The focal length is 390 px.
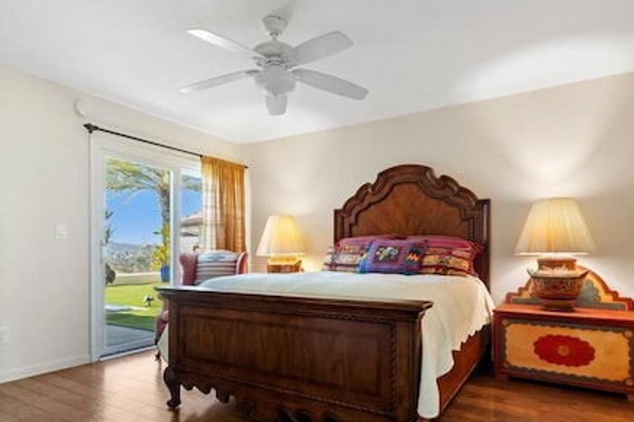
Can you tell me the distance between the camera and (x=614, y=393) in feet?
8.36

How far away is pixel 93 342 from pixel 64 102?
210 cm

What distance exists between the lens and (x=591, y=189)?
319 centimetres

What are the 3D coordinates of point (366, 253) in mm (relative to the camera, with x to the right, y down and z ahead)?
(457, 399, 3601)

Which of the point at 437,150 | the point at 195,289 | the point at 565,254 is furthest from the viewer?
the point at 437,150

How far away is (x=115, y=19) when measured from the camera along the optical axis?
2.54 m

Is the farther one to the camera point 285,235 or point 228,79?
point 285,235

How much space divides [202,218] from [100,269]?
1254 millimetres

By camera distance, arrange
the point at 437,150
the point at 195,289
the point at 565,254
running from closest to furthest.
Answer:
the point at 195,289
the point at 565,254
the point at 437,150

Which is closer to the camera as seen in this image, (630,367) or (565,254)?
(630,367)

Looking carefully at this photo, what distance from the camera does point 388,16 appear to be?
2.47m

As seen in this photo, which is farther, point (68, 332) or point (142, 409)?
point (68, 332)

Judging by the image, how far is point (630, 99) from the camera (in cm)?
310

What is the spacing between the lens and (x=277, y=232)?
4378mm

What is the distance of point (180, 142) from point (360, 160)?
1.98 m

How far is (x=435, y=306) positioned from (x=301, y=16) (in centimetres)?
185

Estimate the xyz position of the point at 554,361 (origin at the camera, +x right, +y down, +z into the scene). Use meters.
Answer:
(1.68, 1.07, 2.65)

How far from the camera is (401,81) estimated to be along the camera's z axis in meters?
3.37

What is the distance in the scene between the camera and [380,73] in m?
3.22

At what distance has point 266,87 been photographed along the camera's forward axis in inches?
99.5

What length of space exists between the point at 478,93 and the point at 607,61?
0.93m

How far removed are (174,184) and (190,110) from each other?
2.73 feet

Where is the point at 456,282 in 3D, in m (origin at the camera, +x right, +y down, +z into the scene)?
(0.98, 0.50, 2.70)
